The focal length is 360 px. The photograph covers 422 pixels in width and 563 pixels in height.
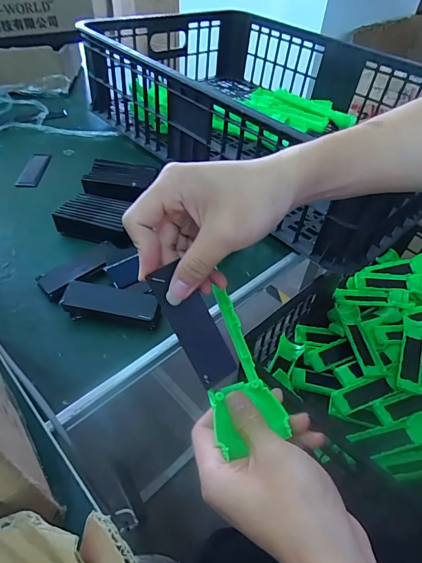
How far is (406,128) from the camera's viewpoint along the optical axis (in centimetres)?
27.5

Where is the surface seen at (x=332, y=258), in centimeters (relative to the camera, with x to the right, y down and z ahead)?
(14.6, -2.7, 42.9)

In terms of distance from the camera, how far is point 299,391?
2.246ft

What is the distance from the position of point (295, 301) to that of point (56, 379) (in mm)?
472

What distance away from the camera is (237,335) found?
279 millimetres

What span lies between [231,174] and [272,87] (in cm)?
73.6

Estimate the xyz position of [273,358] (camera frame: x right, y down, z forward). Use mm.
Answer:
(126, 156, 721)

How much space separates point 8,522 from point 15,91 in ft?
2.698

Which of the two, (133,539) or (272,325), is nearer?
(272,325)

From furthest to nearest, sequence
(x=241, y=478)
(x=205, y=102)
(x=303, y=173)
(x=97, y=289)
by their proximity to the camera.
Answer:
(x=205, y=102)
(x=97, y=289)
(x=303, y=173)
(x=241, y=478)

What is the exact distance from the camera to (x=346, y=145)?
0.263 metres

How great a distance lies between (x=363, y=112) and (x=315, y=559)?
74.1 centimetres

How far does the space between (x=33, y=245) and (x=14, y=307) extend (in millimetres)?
103

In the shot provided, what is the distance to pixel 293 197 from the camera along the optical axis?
24.3 cm

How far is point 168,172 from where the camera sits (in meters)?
0.229

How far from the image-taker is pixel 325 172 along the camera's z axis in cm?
25.7

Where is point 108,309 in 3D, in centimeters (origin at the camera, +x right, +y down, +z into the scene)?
(-10.0, 2.7, 34.9)

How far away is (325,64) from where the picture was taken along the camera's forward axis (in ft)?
2.350

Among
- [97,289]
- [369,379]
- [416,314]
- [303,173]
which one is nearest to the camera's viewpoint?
[303,173]

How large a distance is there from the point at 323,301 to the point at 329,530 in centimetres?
66.2

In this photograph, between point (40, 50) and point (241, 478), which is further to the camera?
point (40, 50)

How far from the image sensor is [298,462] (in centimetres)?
21.6

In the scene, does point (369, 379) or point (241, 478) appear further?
point (369, 379)
